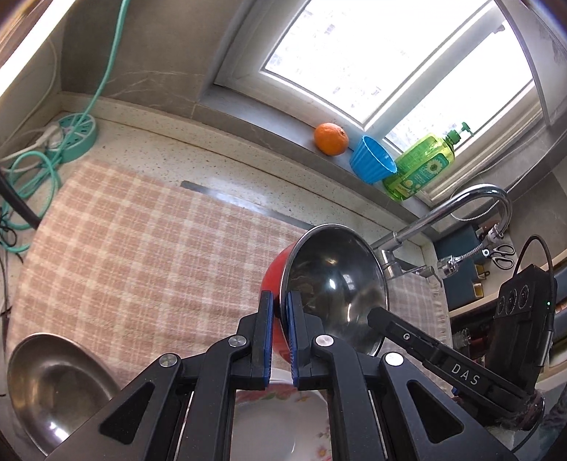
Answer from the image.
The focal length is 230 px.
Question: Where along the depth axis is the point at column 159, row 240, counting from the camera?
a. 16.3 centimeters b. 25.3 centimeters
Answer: b. 25.3 centimeters

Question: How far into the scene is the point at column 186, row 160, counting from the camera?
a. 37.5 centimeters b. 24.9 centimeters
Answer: a. 37.5 centimeters

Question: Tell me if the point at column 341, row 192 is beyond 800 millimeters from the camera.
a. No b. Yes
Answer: a. No

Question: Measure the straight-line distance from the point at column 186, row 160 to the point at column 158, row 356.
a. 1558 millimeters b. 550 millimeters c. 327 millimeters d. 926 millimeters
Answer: c. 327 millimeters

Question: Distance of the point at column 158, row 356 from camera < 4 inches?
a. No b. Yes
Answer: a. No

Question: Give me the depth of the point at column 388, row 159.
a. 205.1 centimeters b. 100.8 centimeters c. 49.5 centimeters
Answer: c. 49.5 centimeters

